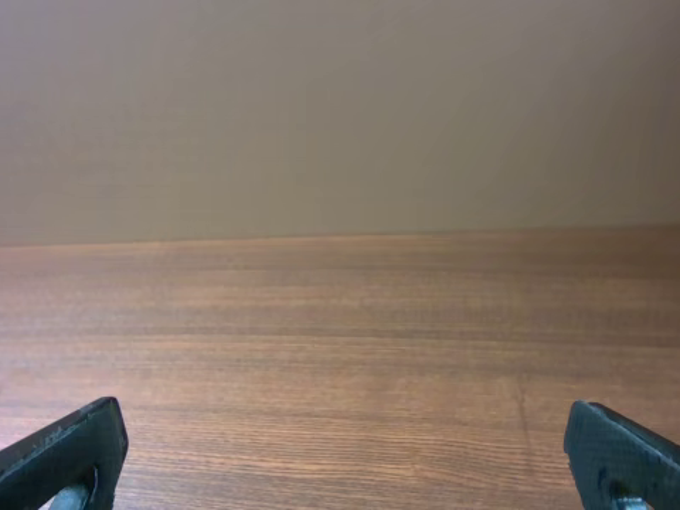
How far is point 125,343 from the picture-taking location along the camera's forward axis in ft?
1.494

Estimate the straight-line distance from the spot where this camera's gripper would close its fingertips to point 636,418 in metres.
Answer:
0.304

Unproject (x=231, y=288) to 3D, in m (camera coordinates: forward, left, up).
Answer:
(0.533, 0.124, -0.038)

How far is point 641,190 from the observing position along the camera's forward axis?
1.804ft

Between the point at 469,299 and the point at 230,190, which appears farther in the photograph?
the point at 230,190

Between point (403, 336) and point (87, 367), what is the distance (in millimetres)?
292

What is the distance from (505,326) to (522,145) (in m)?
0.246

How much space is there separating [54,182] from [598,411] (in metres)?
0.753

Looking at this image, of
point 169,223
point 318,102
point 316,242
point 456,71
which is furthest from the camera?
point 169,223

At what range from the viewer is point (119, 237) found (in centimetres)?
69.6

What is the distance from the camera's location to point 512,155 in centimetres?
55.4

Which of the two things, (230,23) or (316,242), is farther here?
(316,242)

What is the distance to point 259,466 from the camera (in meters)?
0.309

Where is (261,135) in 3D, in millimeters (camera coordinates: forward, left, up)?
(590, 99, 153)

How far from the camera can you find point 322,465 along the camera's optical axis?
30.4 centimetres

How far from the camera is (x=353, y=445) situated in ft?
1.036

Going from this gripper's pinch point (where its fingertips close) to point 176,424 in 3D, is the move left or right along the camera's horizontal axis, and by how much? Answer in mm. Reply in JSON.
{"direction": "left", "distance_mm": 127}

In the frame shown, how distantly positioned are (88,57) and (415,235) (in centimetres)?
46.8

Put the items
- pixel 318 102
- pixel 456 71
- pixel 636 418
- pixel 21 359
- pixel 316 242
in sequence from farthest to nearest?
pixel 316 242, pixel 318 102, pixel 456 71, pixel 21 359, pixel 636 418

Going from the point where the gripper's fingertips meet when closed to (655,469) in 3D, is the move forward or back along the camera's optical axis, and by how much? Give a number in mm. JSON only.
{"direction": "back", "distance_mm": 27}

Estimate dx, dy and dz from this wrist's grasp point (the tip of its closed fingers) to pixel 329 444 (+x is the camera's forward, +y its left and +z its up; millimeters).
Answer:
(224, 10, -97)

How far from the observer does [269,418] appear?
34.7 centimetres

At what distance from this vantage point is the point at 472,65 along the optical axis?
0.513 meters

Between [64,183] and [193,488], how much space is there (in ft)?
1.759

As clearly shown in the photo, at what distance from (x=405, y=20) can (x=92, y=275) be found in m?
0.496

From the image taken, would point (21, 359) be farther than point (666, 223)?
No

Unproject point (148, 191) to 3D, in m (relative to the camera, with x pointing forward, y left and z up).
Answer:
(0.652, 0.268, 0.088)
